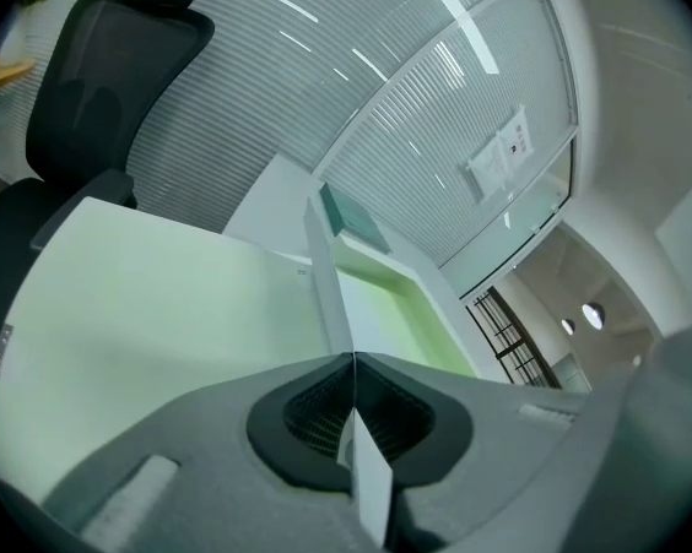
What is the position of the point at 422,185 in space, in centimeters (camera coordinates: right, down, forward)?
(35.6, -42.4, 76.2)

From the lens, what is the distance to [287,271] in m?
0.229

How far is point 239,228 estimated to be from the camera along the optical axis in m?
0.221

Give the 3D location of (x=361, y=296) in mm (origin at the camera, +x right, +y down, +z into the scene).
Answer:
(24, 32, 294)

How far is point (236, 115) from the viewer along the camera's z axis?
17.03 inches

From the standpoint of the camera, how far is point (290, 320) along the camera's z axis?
0.185m

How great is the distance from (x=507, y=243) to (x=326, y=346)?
6.286 ft

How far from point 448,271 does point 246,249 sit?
146.7cm

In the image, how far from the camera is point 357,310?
0.864 ft

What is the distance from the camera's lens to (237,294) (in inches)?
6.52

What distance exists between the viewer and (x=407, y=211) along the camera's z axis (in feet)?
2.801

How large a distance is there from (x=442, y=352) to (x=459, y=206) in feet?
3.059

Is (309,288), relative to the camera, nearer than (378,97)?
Yes

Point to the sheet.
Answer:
[371,478]

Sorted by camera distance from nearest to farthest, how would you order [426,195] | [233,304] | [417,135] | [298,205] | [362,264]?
[233,304] → [362,264] → [298,205] → [417,135] → [426,195]

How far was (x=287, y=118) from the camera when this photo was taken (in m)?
0.481

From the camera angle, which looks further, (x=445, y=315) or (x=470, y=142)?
(x=470, y=142)

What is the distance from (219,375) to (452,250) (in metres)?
1.352
